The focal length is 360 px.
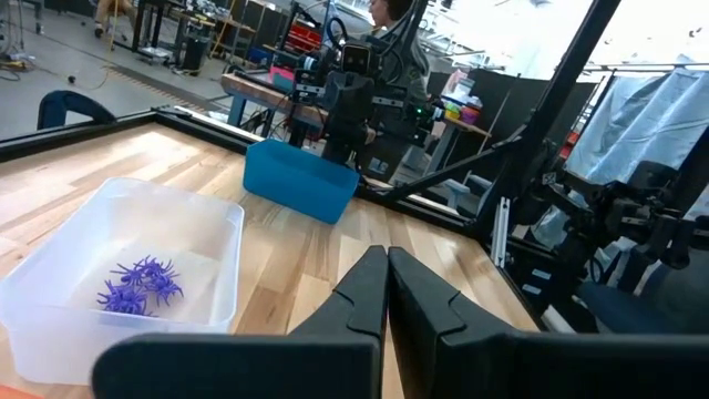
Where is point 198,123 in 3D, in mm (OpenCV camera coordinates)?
(-340, -170, 771)

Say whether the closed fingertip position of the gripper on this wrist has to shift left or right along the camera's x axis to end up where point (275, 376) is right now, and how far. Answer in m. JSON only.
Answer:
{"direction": "left", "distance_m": 0.018}

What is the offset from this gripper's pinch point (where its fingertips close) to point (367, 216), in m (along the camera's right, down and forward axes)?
(0.010, 0.008, 0.580)

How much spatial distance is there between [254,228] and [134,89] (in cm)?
415.2

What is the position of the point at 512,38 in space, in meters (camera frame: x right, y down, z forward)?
(1.936, -2.042, 4.431)

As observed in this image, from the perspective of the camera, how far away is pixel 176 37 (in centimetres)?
509.0

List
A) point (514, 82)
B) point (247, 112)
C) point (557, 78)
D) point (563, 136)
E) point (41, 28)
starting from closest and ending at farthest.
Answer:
point (557, 78), point (247, 112), point (563, 136), point (514, 82), point (41, 28)

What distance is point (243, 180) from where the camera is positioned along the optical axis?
0.618 m

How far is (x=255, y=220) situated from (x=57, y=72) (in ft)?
13.355

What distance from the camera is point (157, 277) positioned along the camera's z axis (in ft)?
1.072

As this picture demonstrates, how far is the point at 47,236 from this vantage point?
0.327m

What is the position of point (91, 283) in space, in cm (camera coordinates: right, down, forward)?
(-22.1, 6.7, 29.6)

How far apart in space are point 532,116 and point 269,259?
0.584 meters

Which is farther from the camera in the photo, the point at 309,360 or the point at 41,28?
the point at 41,28

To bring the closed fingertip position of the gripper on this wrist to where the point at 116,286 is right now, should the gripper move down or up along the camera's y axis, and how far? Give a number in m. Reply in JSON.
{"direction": "down", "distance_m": 0.053}

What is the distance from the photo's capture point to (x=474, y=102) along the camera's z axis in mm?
4088

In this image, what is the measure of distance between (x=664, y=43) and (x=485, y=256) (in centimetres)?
366.6

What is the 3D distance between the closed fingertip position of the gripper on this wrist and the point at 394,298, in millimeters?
21

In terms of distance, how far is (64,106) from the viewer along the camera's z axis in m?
0.548

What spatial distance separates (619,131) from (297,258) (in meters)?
2.825

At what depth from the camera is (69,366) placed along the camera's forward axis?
21.5 centimetres

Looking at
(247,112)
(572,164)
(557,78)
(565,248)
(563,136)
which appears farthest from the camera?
(563,136)

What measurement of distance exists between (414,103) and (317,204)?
0.239 metres

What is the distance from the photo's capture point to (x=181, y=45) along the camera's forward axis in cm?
501.6

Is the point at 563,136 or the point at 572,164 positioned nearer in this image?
the point at 572,164

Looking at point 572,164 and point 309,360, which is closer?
point 309,360

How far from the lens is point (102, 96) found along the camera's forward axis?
3.214m
